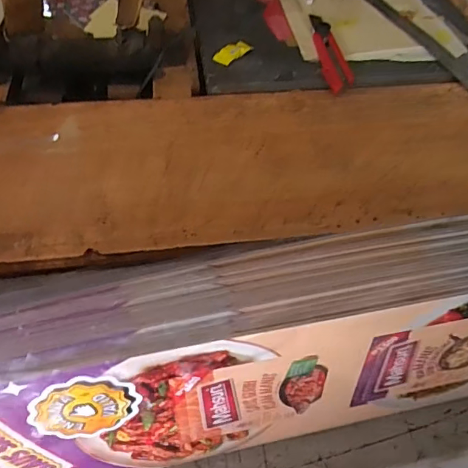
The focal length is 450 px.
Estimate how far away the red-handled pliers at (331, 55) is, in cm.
58.1
